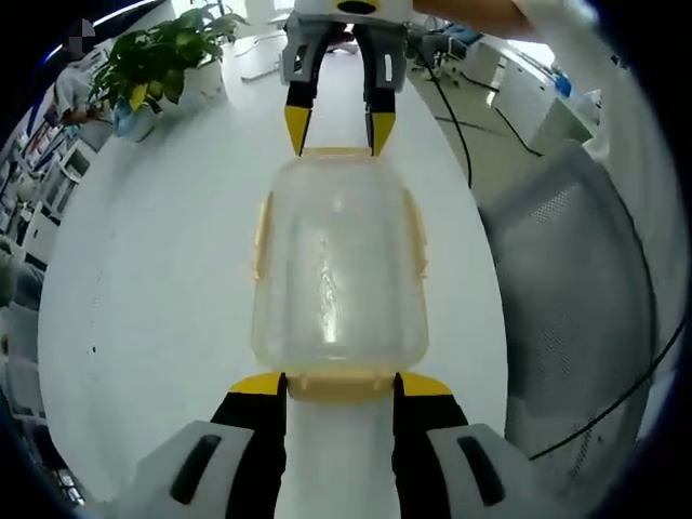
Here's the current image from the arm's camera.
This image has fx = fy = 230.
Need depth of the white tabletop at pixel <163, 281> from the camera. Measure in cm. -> 22.6 cm.
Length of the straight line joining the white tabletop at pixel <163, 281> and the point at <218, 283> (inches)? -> 3.6 in.
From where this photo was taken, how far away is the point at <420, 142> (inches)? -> 12.0 in.
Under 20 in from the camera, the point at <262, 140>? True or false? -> True.
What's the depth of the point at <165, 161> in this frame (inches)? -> 12.4 in.
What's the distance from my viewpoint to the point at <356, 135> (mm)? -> 308 mm.
